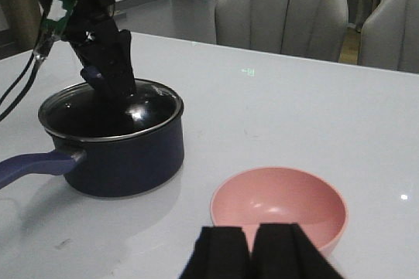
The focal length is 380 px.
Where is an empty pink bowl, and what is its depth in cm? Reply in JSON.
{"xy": [279, 201], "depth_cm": 43.7}
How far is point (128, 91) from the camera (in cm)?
46.2
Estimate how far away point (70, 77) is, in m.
0.807
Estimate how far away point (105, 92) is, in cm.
45.7
